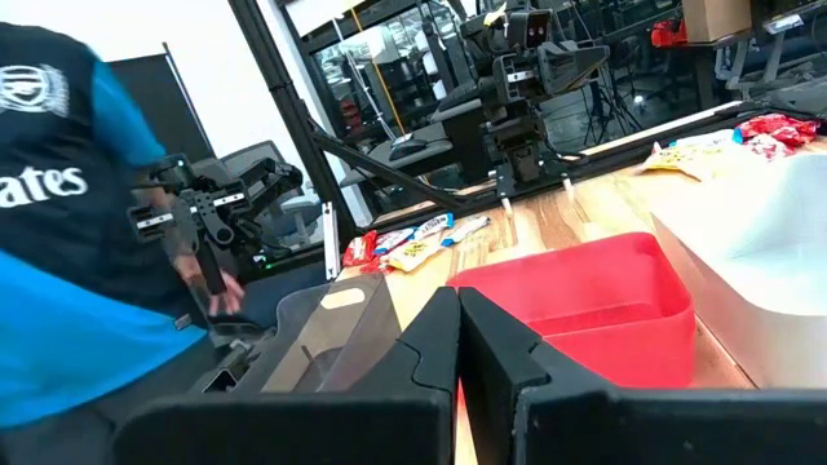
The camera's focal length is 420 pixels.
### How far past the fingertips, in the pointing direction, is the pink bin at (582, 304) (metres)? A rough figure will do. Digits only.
0.25

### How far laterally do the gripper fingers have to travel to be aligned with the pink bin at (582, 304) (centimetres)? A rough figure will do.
right by 14

